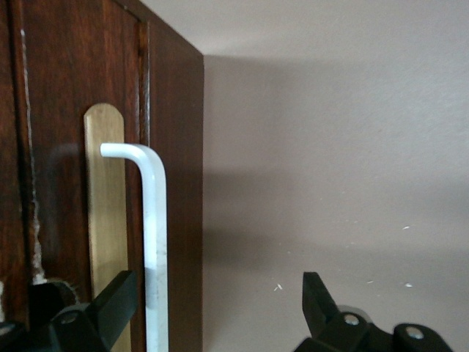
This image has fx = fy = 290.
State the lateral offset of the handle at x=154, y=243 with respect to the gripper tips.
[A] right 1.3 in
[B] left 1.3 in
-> B
